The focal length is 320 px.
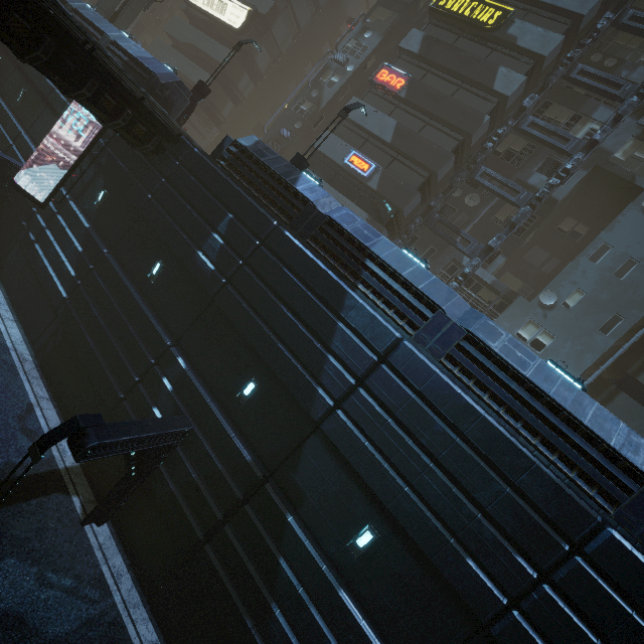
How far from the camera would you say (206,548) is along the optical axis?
32.8 feet

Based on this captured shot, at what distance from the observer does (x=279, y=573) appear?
359 inches

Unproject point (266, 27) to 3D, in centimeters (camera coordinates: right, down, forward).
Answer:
(-560, -2951, 3228)

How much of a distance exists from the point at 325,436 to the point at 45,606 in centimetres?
880

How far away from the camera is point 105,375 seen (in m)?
12.8

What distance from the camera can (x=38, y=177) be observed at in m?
17.1

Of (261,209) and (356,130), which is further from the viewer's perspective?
(356,130)

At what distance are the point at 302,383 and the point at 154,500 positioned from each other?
22.5ft

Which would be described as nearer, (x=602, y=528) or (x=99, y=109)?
(x=602, y=528)

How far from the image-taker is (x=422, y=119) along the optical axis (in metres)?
21.2

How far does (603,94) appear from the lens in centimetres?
1888

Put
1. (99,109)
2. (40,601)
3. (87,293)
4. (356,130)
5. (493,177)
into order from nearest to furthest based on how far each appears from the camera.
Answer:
(40,601), (99,109), (87,293), (493,177), (356,130)

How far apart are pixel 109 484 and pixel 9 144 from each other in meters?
20.6

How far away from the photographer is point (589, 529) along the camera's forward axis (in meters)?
7.10

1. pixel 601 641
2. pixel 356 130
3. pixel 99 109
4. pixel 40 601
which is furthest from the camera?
pixel 356 130

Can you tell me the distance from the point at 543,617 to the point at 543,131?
84.0ft

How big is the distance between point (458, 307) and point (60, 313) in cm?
1651

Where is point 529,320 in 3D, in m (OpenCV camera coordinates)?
(12.56, -0.09, 19.47)

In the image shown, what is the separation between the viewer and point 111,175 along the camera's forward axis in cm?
1515

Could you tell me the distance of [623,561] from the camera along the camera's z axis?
682cm

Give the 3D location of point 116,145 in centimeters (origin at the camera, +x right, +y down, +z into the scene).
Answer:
(-986, -846, 1543)

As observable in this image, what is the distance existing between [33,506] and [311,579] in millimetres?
9124

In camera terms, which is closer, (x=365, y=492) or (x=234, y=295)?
(x=365, y=492)
